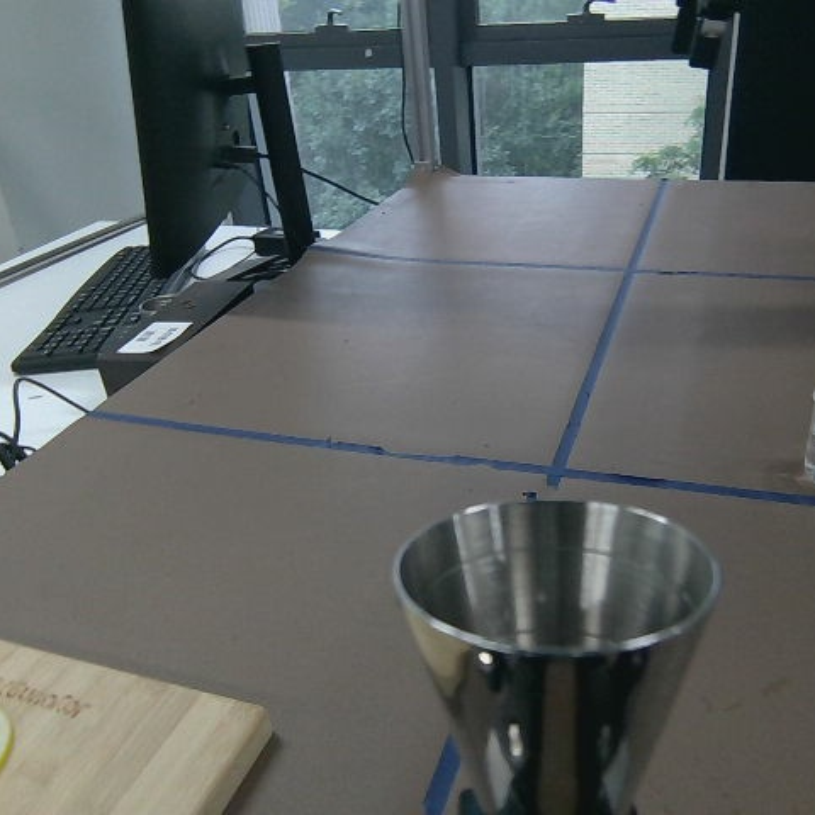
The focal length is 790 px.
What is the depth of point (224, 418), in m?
0.64
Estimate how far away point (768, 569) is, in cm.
45.5
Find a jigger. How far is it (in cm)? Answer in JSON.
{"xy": [539, 700], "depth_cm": 18.6}
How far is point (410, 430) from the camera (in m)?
0.61
